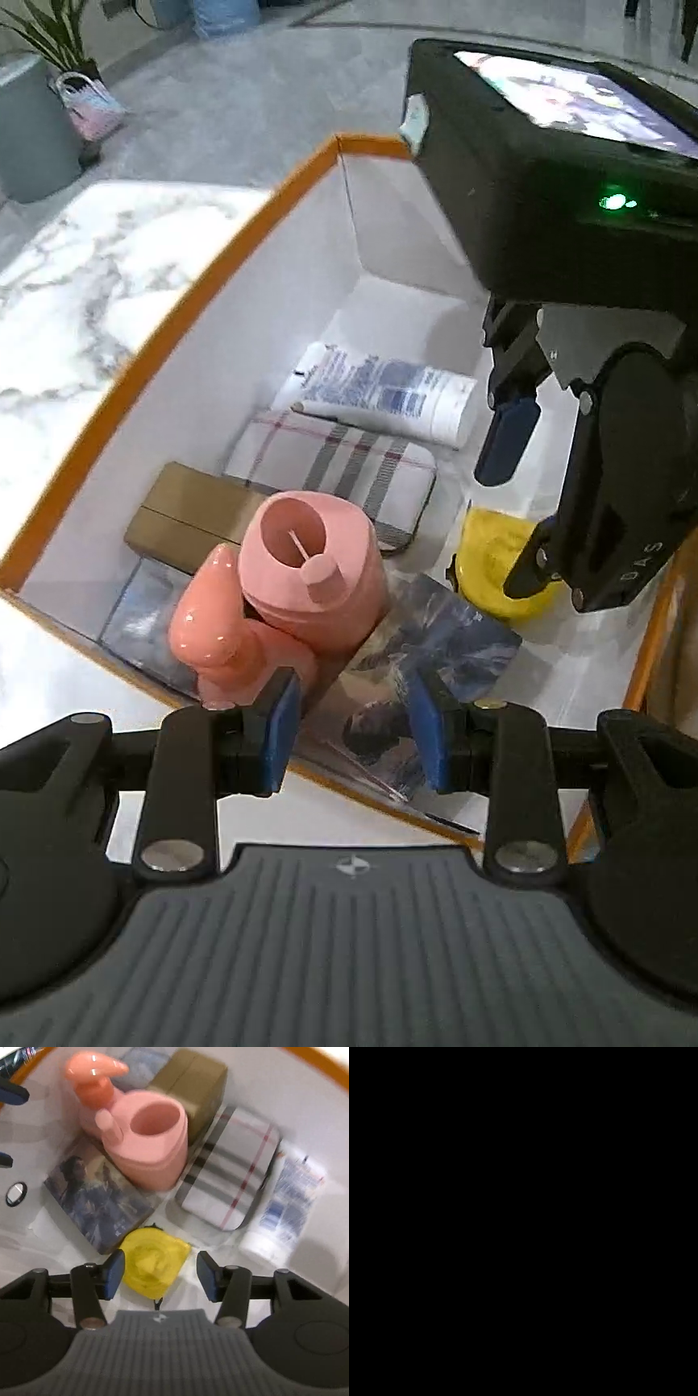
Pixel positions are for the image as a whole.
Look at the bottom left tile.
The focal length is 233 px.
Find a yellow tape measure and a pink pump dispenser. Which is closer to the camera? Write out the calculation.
Yellow tape measure: pixel (152, 1265), depth ≈ 17.1 cm
Pink pump dispenser: pixel (146, 1140), depth ≈ 13.2 cm
Comparison: 13.2 < 17.1
Closer: pink pump dispenser
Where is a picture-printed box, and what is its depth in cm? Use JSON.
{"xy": [100, 1199], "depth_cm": 17.4}
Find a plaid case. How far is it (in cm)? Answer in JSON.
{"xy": [231, 1168], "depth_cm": 17.7}
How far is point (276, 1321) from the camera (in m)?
0.053
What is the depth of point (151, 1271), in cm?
17.0
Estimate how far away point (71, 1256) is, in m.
0.189
